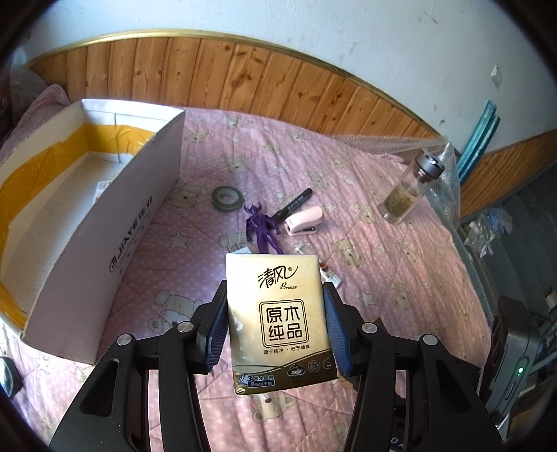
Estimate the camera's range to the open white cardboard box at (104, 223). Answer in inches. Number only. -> 5.3
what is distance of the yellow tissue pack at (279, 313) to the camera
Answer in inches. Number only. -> 3.9
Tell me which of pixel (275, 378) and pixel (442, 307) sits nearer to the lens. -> pixel (275, 378)
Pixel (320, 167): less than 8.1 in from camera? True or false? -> false
